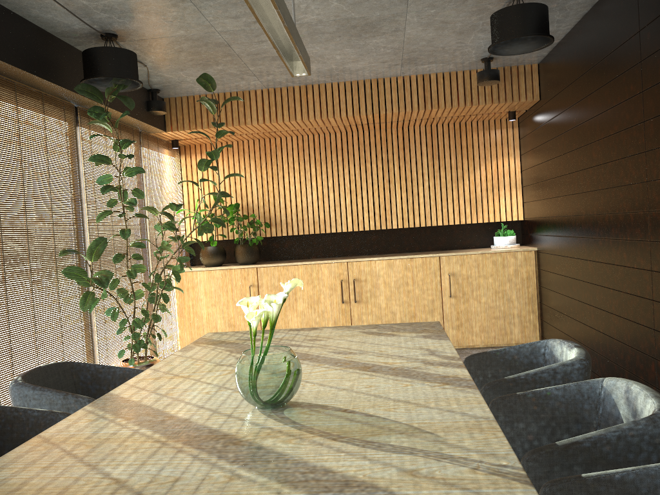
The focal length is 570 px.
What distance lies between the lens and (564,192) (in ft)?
20.2

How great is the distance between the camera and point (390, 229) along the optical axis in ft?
27.5

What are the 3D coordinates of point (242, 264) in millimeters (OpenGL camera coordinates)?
(-1233, -239, -8011)

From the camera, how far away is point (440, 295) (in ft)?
24.8

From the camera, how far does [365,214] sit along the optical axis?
821 cm

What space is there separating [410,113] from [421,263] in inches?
76.6

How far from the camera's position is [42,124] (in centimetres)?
504

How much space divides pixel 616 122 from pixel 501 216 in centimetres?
340

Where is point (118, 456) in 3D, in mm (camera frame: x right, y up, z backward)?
(-749, -738, -2022)

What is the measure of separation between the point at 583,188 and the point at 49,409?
4.90 meters

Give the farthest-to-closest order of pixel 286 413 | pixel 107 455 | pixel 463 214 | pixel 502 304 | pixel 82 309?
1. pixel 463 214
2. pixel 502 304
3. pixel 82 309
4. pixel 286 413
5. pixel 107 455

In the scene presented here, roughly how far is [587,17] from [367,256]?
158 inches

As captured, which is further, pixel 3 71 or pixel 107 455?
pixel 3 71

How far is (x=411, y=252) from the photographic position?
825cm

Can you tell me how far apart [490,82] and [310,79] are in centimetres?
208

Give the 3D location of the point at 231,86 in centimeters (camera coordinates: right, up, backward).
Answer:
(-119, 195, -691)

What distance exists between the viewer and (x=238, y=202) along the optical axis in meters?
8.38

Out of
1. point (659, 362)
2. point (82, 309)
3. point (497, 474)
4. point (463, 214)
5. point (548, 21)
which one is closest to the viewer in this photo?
point (497, 474)

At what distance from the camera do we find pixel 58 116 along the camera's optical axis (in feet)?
17.4

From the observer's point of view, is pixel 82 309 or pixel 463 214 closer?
pixel 82 309

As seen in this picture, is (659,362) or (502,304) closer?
(659,362)

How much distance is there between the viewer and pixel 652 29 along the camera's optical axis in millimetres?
3984

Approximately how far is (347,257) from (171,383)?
17.5 ft
